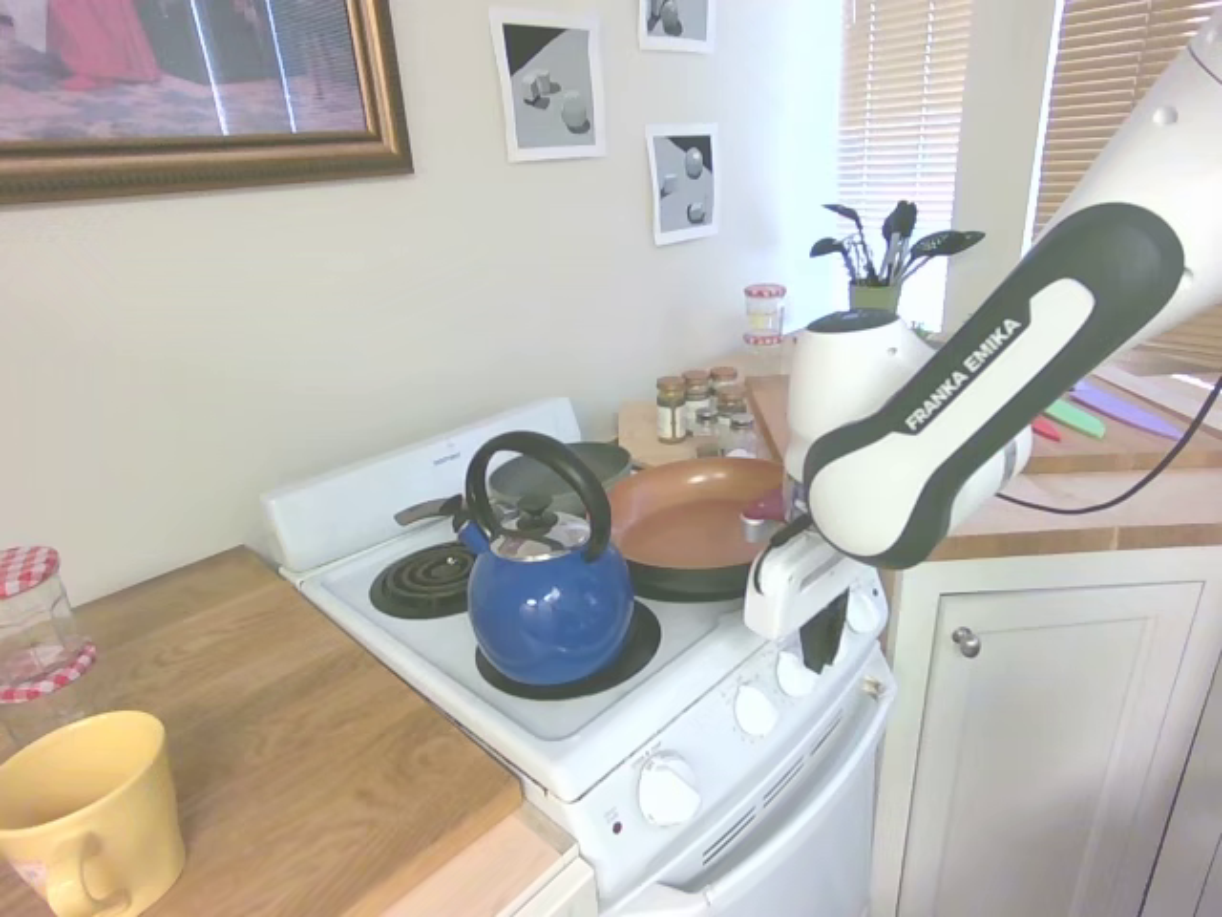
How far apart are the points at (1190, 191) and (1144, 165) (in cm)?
2.4
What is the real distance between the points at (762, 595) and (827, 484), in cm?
16.1
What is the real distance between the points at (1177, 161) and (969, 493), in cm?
20.4
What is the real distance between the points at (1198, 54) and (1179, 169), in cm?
5.9
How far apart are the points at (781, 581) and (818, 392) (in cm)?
15.0
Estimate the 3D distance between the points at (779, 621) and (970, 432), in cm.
25.2
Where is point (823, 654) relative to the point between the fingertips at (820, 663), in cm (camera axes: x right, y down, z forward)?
-0.4, -1.6, -2.7
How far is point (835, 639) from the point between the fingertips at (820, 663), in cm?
3.6
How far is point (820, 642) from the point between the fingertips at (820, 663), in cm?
4.5
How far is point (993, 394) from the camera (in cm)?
39.5
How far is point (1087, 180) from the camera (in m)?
0.371
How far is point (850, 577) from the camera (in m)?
0.667
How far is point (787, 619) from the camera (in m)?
0.612
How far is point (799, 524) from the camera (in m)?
0.605
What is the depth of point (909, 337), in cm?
53.6
